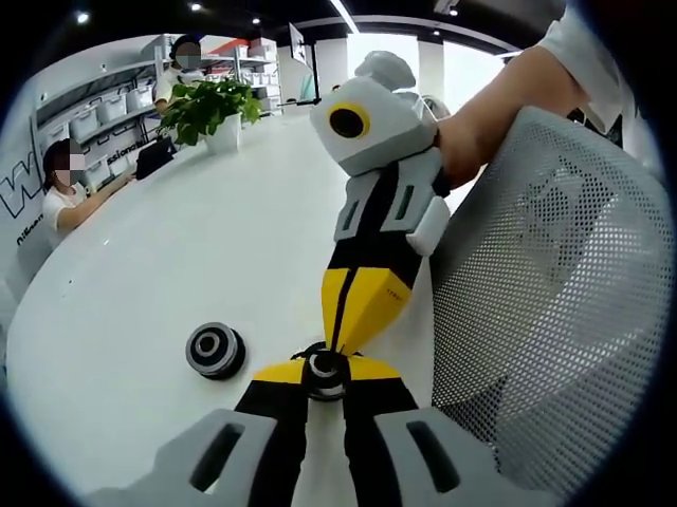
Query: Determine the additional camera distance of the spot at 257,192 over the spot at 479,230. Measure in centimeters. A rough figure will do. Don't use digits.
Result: seventeen centimetres
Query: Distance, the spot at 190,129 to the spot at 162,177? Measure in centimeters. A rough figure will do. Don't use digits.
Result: nineteen centimetres
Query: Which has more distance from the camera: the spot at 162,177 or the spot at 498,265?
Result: the spot at 162,177
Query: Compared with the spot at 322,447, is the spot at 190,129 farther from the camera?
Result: yes
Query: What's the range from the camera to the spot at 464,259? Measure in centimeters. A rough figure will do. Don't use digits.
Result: nineteen centimetres
